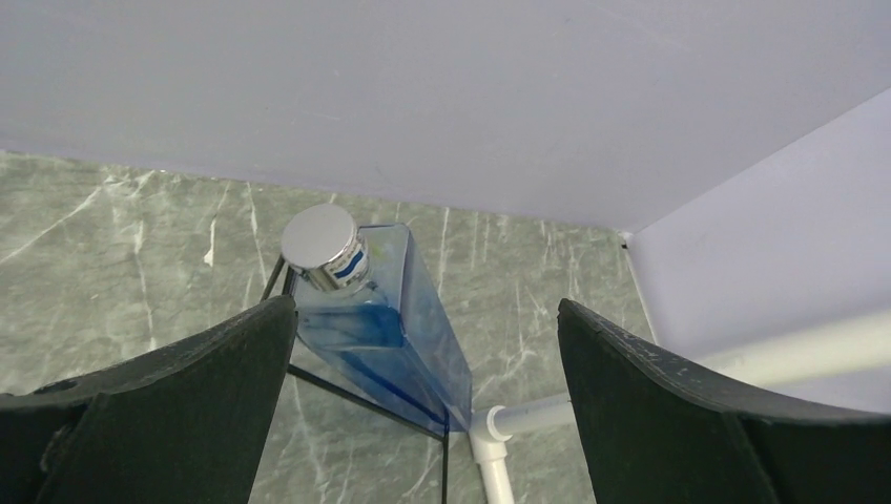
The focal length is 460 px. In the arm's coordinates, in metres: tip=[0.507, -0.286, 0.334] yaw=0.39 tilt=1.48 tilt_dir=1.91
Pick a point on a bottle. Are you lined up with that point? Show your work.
Bottle: at (372, 320)
Spot straight below the gripper: (255, 448)
Error right in the picture: about 0.007 m
Error up in the picture: about 0.026 m
Picture right, in the arm's axes = (cos(yaw), sin(yaw)) = (cos(0.39), sin(0.39)) = (0.925, 0.380)
Picture up, in the arm's axes = (-sin(yaw), cos(yaw)) = (-0.380, 0.925)
Move = error right * picture right + error up * picture up = 0.007 * (0.925, 0.380) + 0.026 * (-0.380, 0.925) = (-0.003, 0.027) m
Goal = tip + move = (0.507, -0.286) + (-0.003, 0.027) = (0.504, -0.259) m
Length of the move = sqrt((-0.003)^2 + 0.027^2) = 0.027 m
Lined up (within 0.02 m)? 0.027 >= 0.02, so no
